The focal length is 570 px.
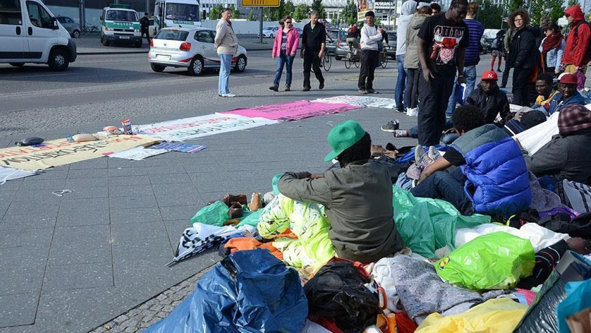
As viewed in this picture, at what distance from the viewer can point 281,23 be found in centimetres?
1442

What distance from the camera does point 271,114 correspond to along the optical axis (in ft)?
34.1

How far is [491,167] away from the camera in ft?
14.7

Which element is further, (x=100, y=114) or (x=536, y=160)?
(x=100, y=114)

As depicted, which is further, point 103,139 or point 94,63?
point 94,63

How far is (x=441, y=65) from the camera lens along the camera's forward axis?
7.32m

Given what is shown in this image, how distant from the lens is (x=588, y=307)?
1517 millimetres

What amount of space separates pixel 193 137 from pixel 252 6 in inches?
1115

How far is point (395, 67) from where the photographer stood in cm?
2405

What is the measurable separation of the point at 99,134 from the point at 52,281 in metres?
4.55

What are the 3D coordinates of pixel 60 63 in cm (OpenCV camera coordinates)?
(-693, -303, 1677)

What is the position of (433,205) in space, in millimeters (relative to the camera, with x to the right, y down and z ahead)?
(1101, 315, 4547)

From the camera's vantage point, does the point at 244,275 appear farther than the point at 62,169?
No

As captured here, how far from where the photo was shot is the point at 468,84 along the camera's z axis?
35.1ft

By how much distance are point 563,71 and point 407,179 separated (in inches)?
268

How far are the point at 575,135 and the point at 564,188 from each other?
48cm

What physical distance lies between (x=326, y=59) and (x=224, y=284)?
19.9 meters

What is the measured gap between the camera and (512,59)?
34.3ft

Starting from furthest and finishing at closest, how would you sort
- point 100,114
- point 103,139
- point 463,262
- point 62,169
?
point 100,114, point 103,139, point 62,169, point 463,262

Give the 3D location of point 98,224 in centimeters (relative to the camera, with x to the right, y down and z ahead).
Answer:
(-167, 49, 481)

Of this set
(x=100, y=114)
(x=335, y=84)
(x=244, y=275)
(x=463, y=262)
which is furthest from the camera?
(x=335, y=84)

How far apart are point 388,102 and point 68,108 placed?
643 cm

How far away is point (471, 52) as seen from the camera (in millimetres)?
9781
